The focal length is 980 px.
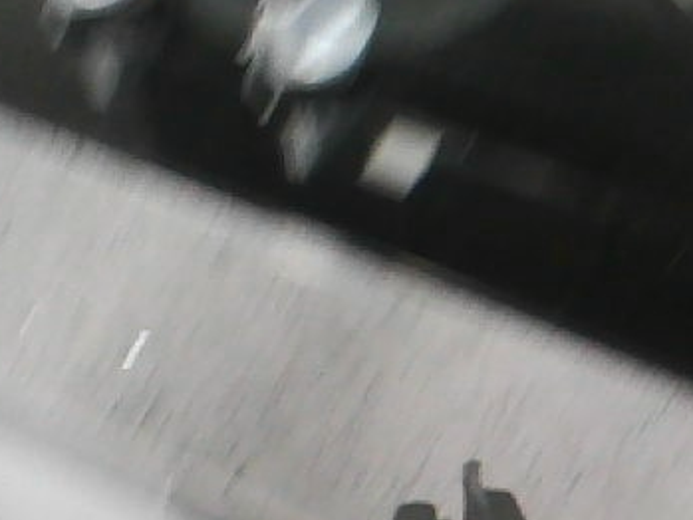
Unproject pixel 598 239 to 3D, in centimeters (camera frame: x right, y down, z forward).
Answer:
(8.2, -0.7, 31.2)

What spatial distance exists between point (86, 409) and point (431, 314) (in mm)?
107

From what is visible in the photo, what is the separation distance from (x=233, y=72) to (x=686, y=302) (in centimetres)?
18.8

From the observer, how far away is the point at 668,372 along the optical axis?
28.1cm

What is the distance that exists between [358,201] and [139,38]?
4.86 inches

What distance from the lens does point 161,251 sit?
0.33 meters

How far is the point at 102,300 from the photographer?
319 millimetres

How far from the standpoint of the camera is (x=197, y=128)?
36.0 cm

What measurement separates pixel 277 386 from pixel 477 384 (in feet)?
0.20

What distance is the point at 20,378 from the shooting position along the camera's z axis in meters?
0.30

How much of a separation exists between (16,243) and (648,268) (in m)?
0.21

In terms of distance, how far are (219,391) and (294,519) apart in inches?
1.88

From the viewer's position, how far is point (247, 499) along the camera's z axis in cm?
27.3

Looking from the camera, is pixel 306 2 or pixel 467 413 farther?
pixel 306 2

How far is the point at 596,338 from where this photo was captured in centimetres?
29.1

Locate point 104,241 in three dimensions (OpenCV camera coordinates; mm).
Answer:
(-79, -6, 334)

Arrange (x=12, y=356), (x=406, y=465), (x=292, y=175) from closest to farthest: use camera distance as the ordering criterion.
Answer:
(x=406, y=465)
(x=12, y=356)
(x=292, y=175)

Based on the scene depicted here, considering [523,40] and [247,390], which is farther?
[523,40]

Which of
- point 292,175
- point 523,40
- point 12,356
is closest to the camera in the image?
point 12,356

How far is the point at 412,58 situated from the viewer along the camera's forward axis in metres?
0.37

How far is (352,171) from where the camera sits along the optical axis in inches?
13.37

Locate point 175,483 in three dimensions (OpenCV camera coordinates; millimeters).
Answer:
(-47, 63, 277)

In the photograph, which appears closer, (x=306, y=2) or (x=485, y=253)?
(x=485, y=253)
